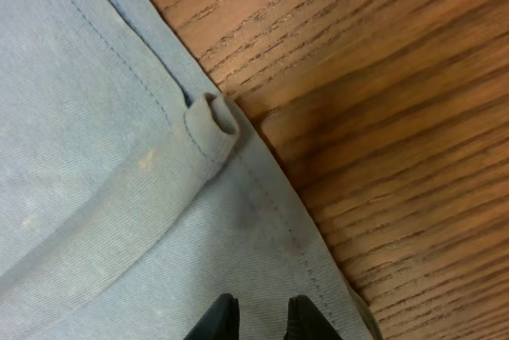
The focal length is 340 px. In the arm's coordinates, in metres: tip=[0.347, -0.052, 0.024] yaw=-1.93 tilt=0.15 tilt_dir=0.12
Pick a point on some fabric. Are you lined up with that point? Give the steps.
Fabric: at (116, 211)
Where the gripper would land: (268, 258)
Error right in the image ~ -0.056 m
Error up in the image ~ 0.016 m
Image right, in the arm's axes = (cos(yaw), sin(yaw)) = (cos(-1.93), sin(-1.93)) = (-0.352, -0.936)
Image up, in the arm's axes = (-sin(yaw), cos(yaw)) = (0.936, -0.352)
Move = error right * image right + error up * image up = -0.056 * (-0.352, -0.936) + 0.016 * (0.936, -0.352) = (0.035, 0.047) m
New position = tip + move = (0.347, -0.052) + (0.035, 0.047) = (0.382, -0.005) m
Distance to move = sqrt(0.035**2 + 0.047**2) = 0.059 m
Lined up (within 0.02 m)? 0.059 >= 0.02, so no
